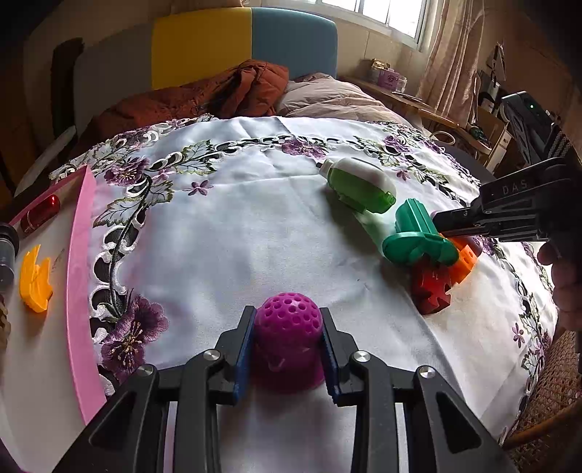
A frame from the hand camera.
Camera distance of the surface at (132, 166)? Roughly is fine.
9 inches
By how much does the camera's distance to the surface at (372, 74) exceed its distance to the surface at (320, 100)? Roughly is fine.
17 inches
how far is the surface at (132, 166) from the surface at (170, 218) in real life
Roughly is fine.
5 inches
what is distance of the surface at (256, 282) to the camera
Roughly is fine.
6 inches
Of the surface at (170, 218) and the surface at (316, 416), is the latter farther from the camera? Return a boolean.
false
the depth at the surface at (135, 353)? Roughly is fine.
4 inches
